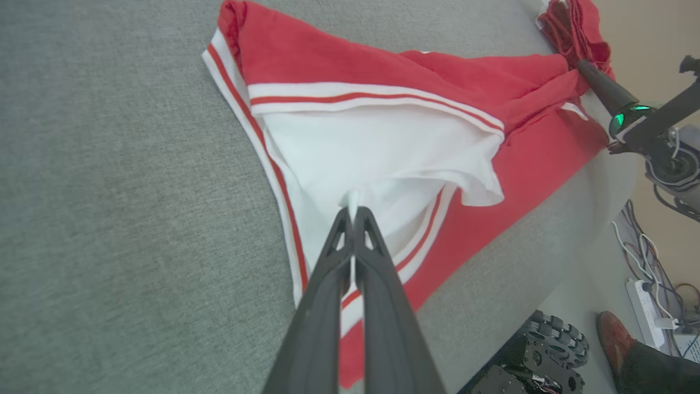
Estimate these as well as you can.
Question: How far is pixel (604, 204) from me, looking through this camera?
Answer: About 33.1 centimeters from the camera.

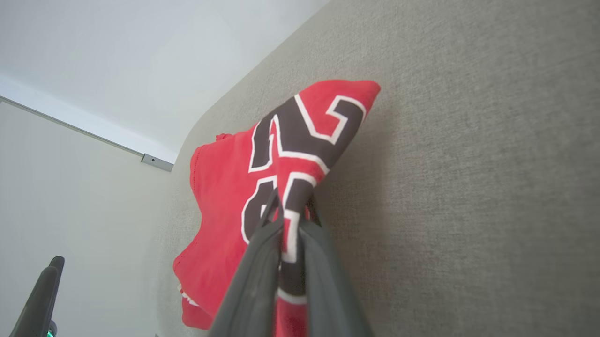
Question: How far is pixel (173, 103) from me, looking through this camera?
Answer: About 72.5 centimeters from the camera.

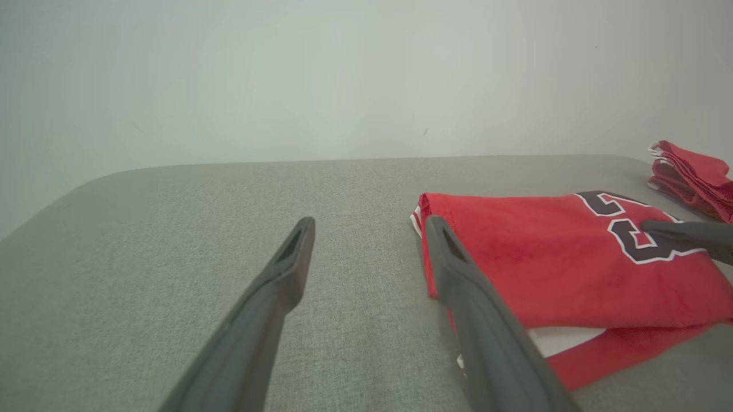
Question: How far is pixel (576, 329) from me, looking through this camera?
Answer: About 19.3 centimeters from the camera.

